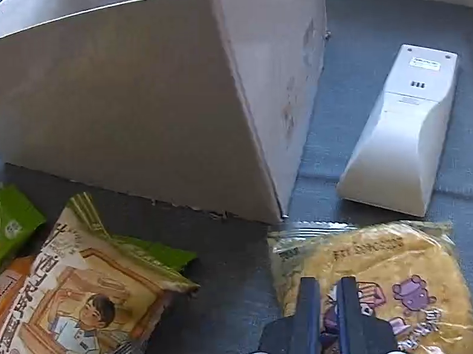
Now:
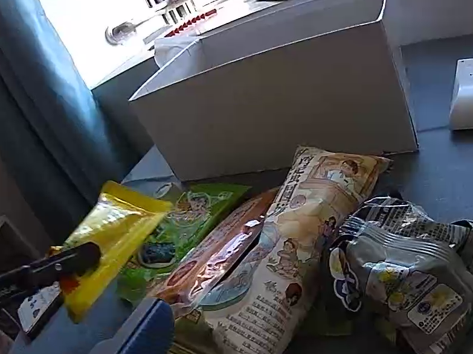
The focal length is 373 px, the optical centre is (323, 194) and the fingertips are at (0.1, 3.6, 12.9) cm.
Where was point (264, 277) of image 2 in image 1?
out of view
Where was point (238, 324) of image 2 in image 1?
out of view
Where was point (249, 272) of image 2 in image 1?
out of view
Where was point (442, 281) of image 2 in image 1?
out of view
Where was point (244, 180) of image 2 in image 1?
[49, 201]
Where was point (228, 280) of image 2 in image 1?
out of view
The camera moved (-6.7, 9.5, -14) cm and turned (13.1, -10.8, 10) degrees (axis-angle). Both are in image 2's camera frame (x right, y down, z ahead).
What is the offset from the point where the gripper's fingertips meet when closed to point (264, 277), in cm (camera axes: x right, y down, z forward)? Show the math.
In image 1: out of view, so can't triangulate
Depth ≈ 18.8 cm
Right of the camera ≈ -3.1 cm
Down from the camera ≈ 4.3 cm
Offset = (right, down, depth) - fingertips = (-3.1, 4.3, 18.8) - (0.1, 3.6, 12.9) = (-3.2, 0.7, 5.9) cm
Between the fingers? no
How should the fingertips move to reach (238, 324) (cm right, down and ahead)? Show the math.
In image 1: out of view, so can't triangulate
Depth ≈ 17.3 cm
Right of the camera ≈ -4.2 cm
Down from the camera ≈ 6.4 cm
Offset = (right, down, depth) - fingertips = (-4.2, 6.4, 17.3) - (0.1, 3.6, 12.9) = (-4.3, 2.8, 4.4) cm
Between the fingers? no
